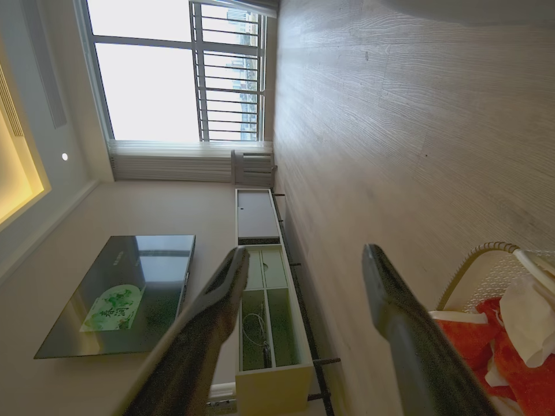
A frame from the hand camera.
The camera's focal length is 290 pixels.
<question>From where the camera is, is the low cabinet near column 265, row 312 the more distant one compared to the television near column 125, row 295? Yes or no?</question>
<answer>No.</answer>
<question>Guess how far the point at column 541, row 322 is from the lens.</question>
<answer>Roughly 33.4 centimeters.</answer>
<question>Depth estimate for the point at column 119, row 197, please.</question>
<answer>It's 365.3 centimeters away.</answer>
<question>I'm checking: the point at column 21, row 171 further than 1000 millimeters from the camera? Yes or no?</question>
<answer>Yes.</answer>
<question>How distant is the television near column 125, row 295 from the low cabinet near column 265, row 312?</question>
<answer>112.6 centimeters</answer>
